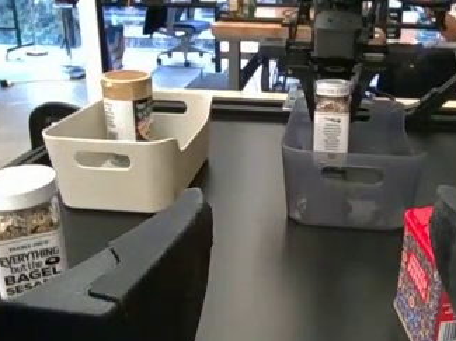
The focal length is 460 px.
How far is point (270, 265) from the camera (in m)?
0.429
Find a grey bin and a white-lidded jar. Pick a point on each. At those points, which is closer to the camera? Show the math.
Grey bin: pixel (350, 190), depth ≈ 47.6 cm
White-lidded jar: pixel (18, 190), depth ≈ 32.7 cm
Compare the depths: 32.7 < 47.6
Closer to the camera: white-lidded jar
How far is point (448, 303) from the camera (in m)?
0.305
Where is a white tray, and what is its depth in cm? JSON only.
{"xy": [138, 185], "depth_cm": 49.0}
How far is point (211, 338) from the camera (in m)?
0.334
